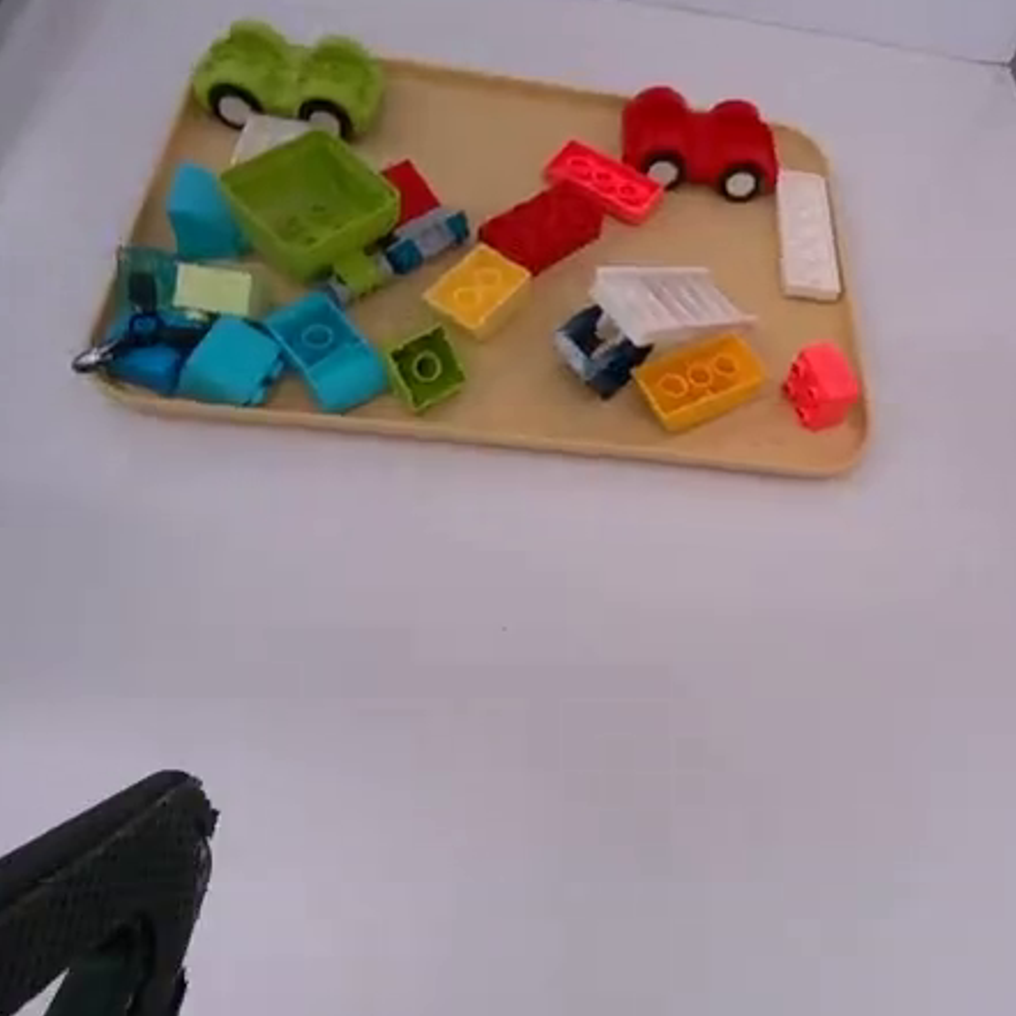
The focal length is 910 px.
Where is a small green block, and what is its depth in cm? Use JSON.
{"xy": [429, 374], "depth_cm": 42.9}
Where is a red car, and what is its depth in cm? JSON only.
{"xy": [719, 148], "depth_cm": 53.5}
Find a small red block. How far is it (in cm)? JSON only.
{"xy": [623, 190], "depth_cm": 52.3}
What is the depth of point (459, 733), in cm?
36.3
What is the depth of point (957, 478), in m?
0.481
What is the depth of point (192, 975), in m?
0.305
